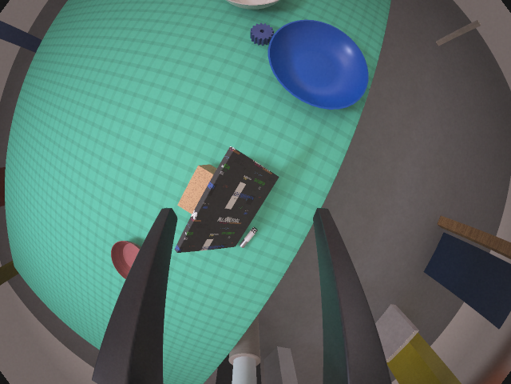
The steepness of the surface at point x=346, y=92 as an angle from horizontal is 40 degrees.
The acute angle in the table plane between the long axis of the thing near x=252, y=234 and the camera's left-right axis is 53 degrees.
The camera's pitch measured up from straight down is 9 degrees.
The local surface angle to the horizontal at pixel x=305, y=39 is 33 degrees.
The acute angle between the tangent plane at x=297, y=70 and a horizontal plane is 1 degree.
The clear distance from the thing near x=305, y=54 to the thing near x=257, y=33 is 15 mm.
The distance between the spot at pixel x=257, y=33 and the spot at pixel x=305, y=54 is 99 mm.
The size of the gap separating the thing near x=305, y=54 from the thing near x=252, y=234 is 230 mm.
